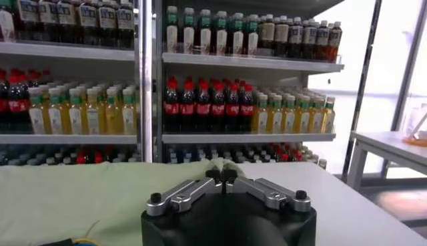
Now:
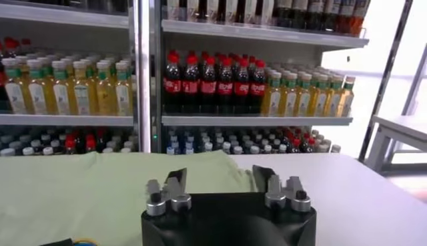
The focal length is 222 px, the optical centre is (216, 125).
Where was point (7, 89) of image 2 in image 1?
[30, 113]
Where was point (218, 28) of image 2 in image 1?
[211, 58]
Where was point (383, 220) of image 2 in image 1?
[326, 208]
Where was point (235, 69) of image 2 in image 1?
[227, 92]
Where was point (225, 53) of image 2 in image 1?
[219, 78]
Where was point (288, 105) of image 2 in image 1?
[275, 124]
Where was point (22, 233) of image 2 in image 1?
[60, 213]
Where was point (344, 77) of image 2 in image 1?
[325, 97]
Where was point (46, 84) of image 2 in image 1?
[63, 108]
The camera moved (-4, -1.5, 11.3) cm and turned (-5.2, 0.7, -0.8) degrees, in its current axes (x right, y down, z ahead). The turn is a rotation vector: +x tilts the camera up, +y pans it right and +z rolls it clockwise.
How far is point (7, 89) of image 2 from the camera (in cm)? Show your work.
In image 1: (30, 113)
Lens distortion: small
With the camera's turn undone = (30, 113) rotated by (5.2, -0.7, 0.8) degrees = (24, 90)
Disparity in x = 24 - 7 = 17 px
Pixels from centre = 24 - 216 = -192 px
Depth = (focal length · move right - pixels from centre · move ahead) / disparity = (222 · (-4) - (-192) · 11.3) / 17 = (-888 - (-2169.6)) / 17 = 1281.6 / 17 = 75.4 cm
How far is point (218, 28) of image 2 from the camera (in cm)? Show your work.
In image 1: (211, 58)
Lens distortion: small
With the camera's turn undone = (211, 58) rotated by (5.2, -0.7, 0.8) degrees = (209, 35)
Disparity in x = 209 - 218 = -9 px, too small to triangulate
Depth ≈ 82.3 cm
